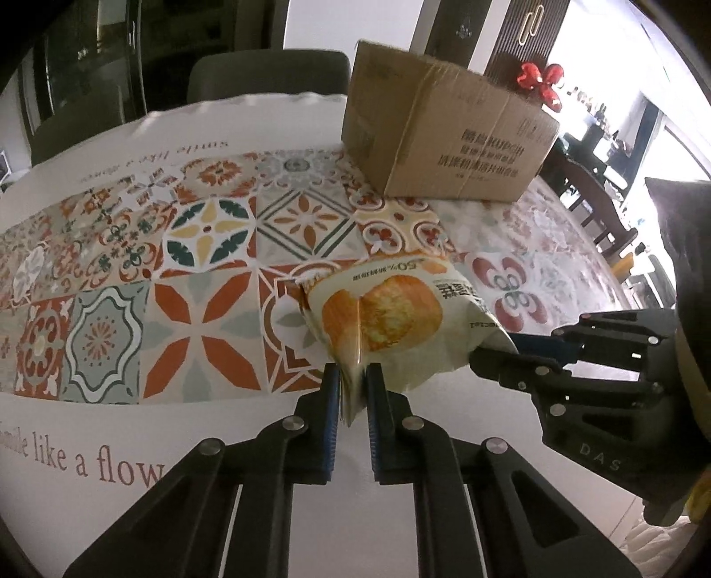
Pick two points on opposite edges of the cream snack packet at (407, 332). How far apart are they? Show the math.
Actual size: about 6.5 cm
Opposite edges: (375, 259), (427, 378)
Size in pixels = sqrt((427 - 375)^2 + (378 - 259)^2) = 130 px
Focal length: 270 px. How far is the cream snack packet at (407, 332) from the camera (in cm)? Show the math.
Distance = focal length * actual size / size in pixels = 270 * 6.5 / 130 = 13.5 cm
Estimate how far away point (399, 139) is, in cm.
20.7
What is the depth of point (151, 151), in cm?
27.6
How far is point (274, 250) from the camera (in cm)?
20.8
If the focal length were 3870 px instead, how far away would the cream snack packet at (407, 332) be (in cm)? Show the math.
Distance = focal length * actual size / size in pixels = 3870 * 6.5 / 130 = 193.5 cm
